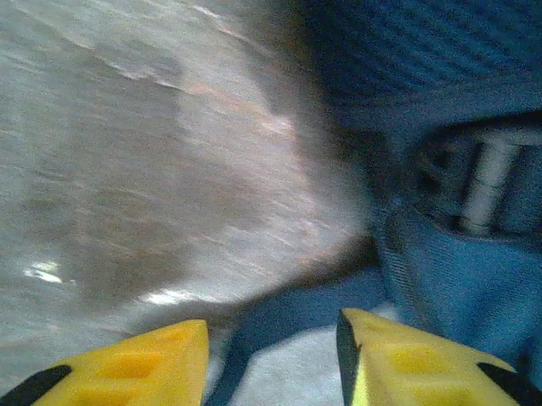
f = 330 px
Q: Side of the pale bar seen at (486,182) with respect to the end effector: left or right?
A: right
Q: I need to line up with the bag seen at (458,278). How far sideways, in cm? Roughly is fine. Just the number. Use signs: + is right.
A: 6
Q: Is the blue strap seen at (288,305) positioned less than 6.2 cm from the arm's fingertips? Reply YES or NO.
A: YES
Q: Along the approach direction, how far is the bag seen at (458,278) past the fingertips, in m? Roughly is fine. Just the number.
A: 0.02
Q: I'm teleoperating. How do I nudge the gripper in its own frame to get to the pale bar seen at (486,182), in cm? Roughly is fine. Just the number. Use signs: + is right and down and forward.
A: (6, -4, 1)
